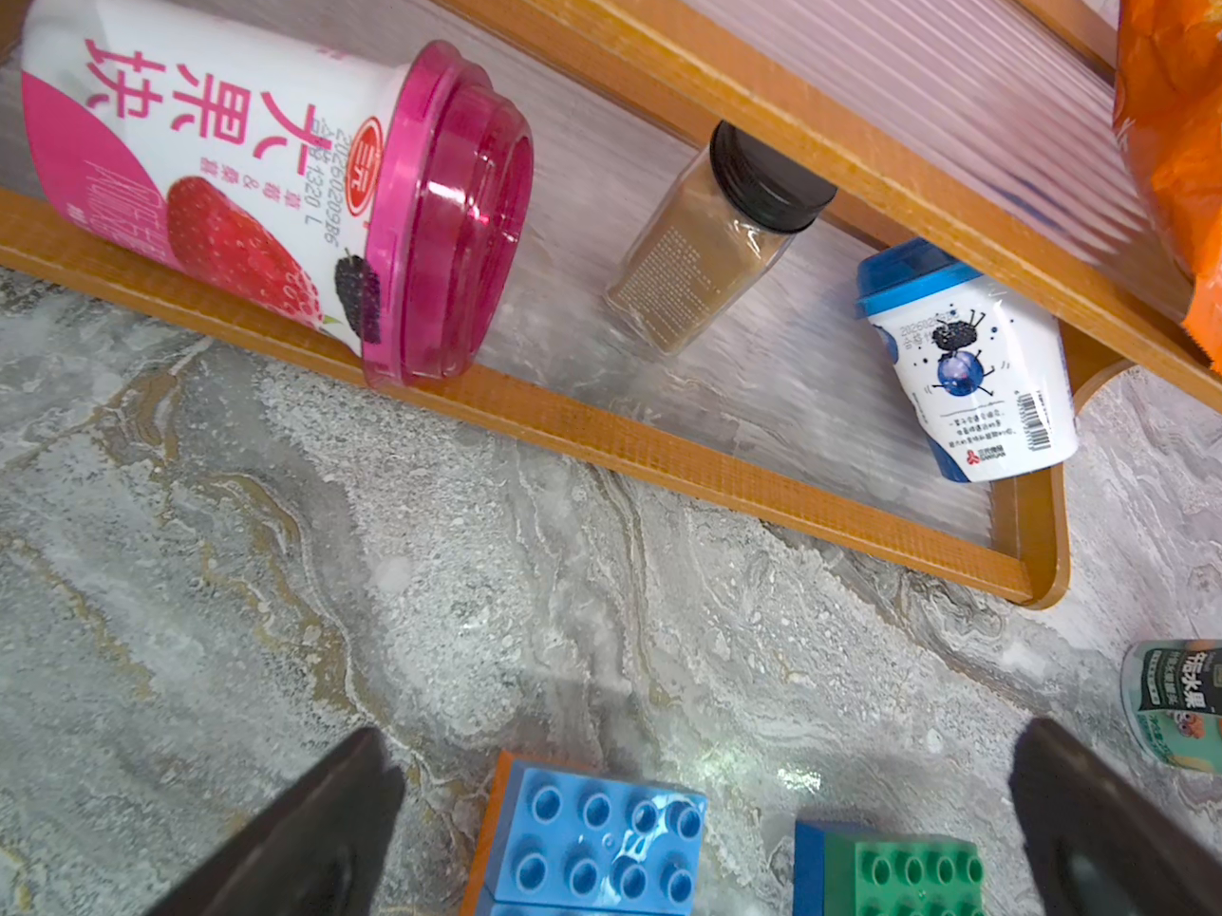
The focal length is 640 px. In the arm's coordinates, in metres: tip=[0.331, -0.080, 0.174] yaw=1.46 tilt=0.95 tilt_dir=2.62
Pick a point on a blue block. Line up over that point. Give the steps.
Blue block: at (596, 844)
Where the gripper would land: (485, 697)
Error right in the picture ≈ 0.029 m
Error up in the picture ≈ -0.038 m
Picture right, in the arm's axes = (cos(yaw), sin(yaw)) = (cos(1.46), sin(1.46)) = (0.111, 0.994)
Picture up, in the arm's axes = (-sin(yaw), cos(yaw)) = (-0.994, 0.111)
Move = error right × picture right + error up × picture up = 0.029 × (0.111, 0.994) + (-0.038) × (-0.994, 0.111) = (0.041, 0.025) m
Target = tip + move = (0.331, -0.080) + (0.041, 0.025) = (0.372, -0.055) m
Length of the move = √(0.041² + 0.025²) = 0.048 m
Lined up to begin with (within 0.02 m)? 0.048 ≥ 0.02, so no
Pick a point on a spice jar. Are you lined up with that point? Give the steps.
Spice jar: at (742, 199)
Where the gripper would land: (485, 697)
Error right in the picture ≈ 0.040 m
Error up in the picture ≈ 0.138 m
Picture right, in the arm's axes = (cos(yaw), sin(yaw)) = (cos(1.46), sin(1.46)) = (0.111, 0.994)
Picture up, in the arm's axes = (-sin(yaw), cos(yaw)) = (-0.994, 0.111)
Move = error right × picture right + error up × picture up = 0.040 × (0.111, 0.994) + 0.138 × (-0.994, 0.111) = (-0.133, 0.055) m
Target = tip + move = (0.331, -0.080) + (-0.133, 0.055) = (0.198, -0.025) m
Length of the move = √((-0.133)² + 0.055²) = 0.144 m
Lined up (within 0.02 m)? 0.144 ≥ 0.02, so no
